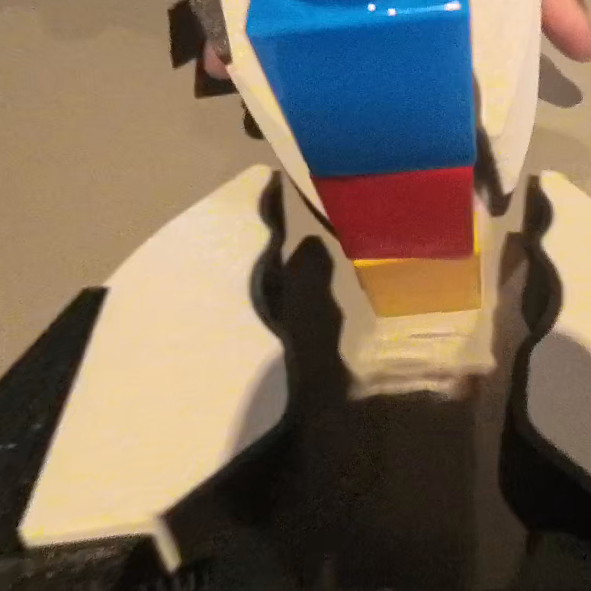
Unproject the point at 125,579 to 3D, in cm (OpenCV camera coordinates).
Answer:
(-1.5, 2.6, 6.6)

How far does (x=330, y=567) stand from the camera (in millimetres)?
163

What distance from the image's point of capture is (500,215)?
0.18 m

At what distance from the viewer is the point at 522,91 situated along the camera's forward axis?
0.484 ft

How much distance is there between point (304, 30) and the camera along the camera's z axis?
8.5cm

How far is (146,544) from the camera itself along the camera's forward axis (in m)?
0.07

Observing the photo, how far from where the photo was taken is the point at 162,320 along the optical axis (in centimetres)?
8.9

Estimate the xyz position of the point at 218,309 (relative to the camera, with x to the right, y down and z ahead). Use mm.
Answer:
(-10, 1, 90)

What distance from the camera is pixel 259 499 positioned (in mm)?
79

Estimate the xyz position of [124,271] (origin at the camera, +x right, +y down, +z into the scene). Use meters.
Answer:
(-0.025, -0.005, 0.099)

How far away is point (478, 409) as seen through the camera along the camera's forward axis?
166mm

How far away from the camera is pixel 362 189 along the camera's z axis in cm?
12.1
